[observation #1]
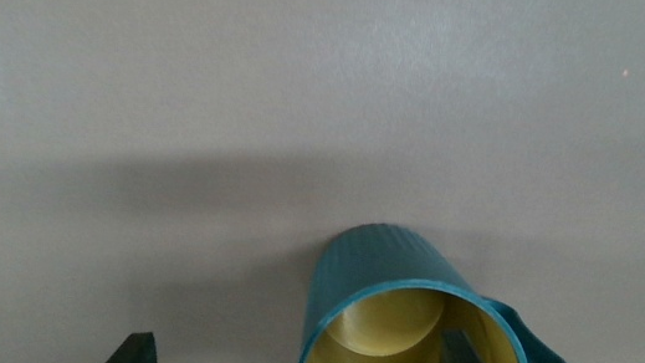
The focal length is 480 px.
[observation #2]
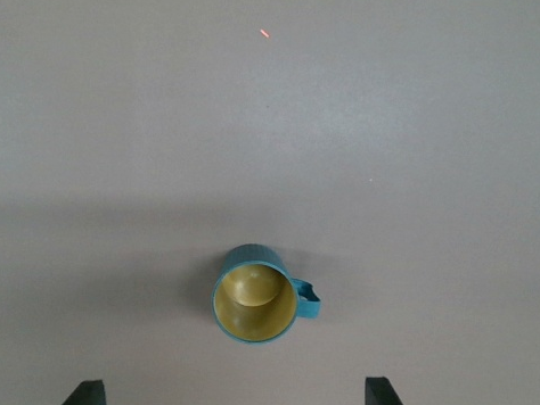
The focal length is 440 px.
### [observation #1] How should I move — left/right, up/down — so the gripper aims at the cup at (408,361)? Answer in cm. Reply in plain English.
Move 5.1 centimeters right and 4.8 centimeters down.

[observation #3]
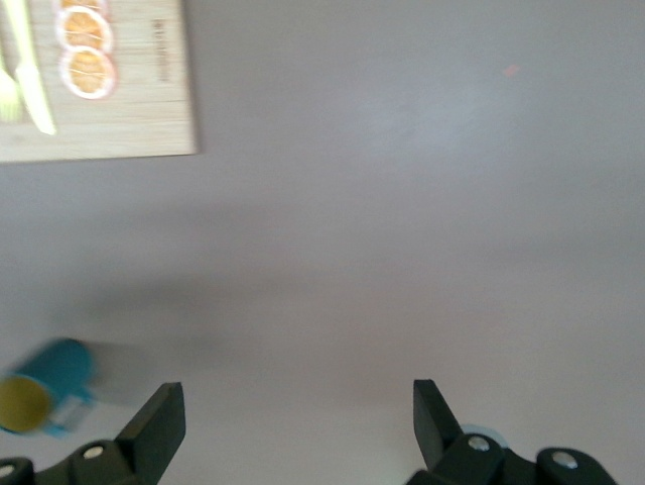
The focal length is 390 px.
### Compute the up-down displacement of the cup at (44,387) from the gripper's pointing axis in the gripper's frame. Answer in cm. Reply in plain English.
A correction of 14.1 centimeters down.

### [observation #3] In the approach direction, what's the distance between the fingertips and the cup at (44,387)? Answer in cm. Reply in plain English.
Estimated 27.9 centimeters.

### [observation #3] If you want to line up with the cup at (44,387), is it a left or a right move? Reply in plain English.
Looks like left.

